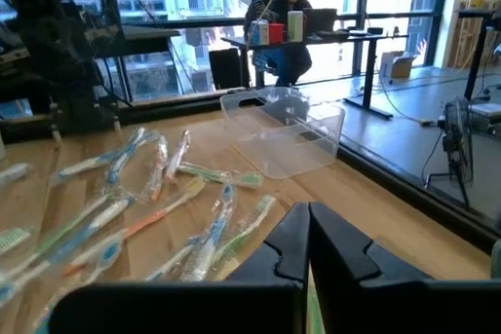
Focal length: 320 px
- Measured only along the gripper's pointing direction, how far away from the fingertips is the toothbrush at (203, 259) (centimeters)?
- About 14.1 cm.
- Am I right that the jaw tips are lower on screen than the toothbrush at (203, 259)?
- No.
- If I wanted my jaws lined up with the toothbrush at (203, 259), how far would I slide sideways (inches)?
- Left by 3.3 in.
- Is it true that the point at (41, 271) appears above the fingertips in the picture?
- No.
